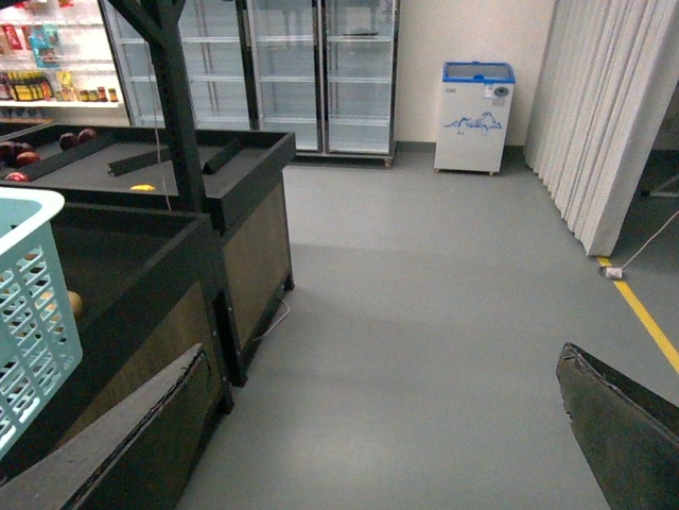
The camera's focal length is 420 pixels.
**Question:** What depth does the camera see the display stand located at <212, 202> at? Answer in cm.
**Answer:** It's about 96.9 cm away.

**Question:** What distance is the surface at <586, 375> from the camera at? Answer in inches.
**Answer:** The camera is 3.5 in from the surface at <586, 375>.

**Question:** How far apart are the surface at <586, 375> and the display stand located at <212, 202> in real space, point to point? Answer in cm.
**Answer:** Around 95.8 cm, point to point.

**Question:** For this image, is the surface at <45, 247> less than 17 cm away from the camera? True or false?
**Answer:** False.

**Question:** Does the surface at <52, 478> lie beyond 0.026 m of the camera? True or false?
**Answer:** True.

